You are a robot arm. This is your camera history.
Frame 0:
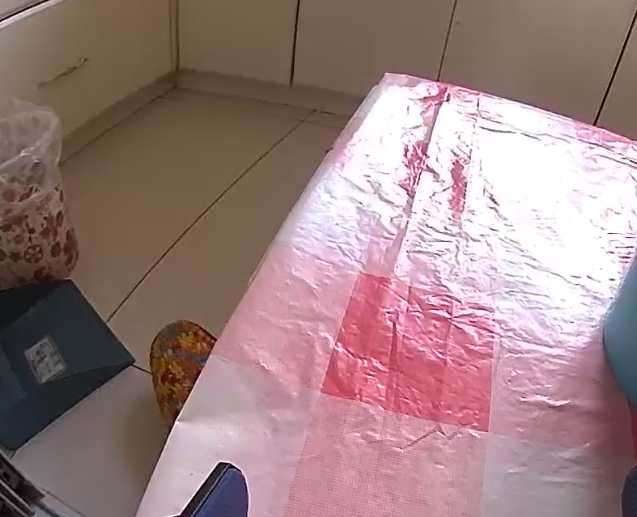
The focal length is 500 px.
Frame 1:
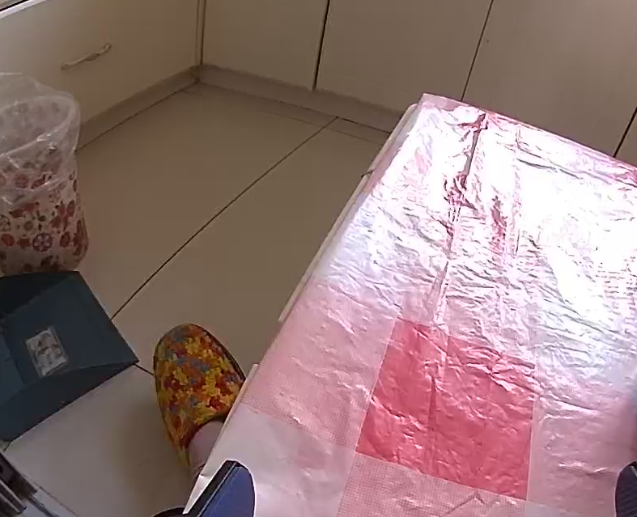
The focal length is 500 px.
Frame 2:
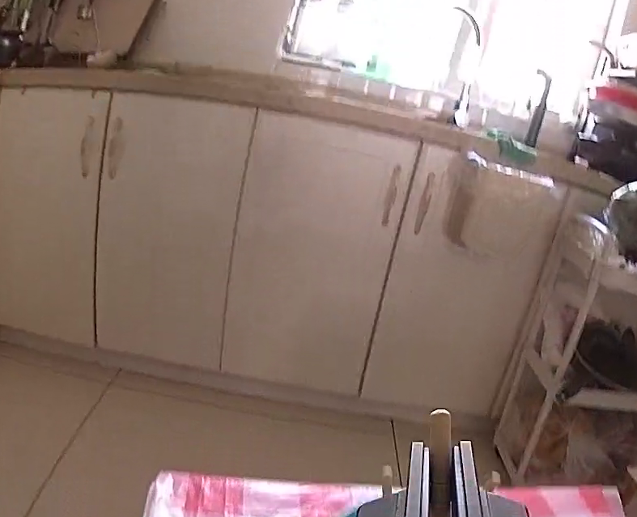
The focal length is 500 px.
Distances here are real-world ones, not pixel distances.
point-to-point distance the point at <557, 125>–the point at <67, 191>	1.53 m.
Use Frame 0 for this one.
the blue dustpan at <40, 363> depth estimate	0.66 m.
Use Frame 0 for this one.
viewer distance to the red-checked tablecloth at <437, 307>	0.18 m.
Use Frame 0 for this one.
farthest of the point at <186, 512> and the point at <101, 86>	The point at <101, 86>.
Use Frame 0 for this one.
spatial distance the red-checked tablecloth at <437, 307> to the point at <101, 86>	1.18 m.
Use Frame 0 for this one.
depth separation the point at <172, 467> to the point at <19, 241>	0.56 m.
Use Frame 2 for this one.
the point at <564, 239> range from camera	1.04 m.
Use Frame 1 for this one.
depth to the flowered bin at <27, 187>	0.64 m.
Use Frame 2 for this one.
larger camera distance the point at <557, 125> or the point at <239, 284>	The point at <557, 125>.
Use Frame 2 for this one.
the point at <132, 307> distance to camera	1.23 m.
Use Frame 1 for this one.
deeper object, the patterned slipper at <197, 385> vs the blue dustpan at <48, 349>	The blue dustpan.
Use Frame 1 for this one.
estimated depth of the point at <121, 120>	1.17 m.
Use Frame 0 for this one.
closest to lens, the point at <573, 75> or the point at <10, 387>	The point at <10, 387>.
